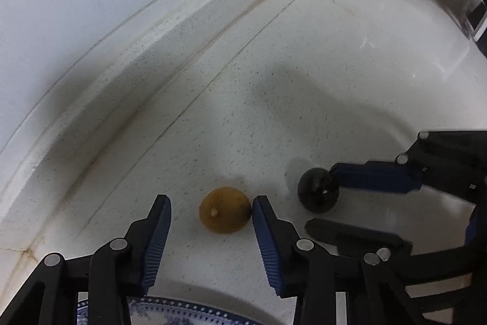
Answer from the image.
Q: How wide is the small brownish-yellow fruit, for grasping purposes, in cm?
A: Measured across, the small brownish-yellow fruit comes to 2.8 centimeters.
